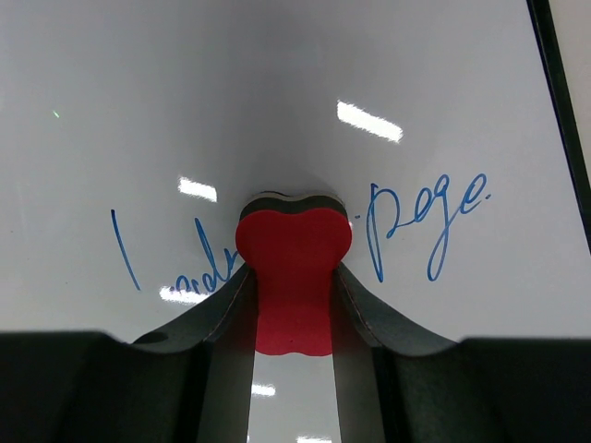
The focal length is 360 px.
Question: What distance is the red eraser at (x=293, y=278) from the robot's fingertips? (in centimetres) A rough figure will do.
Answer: Approximately 2 centimetres.

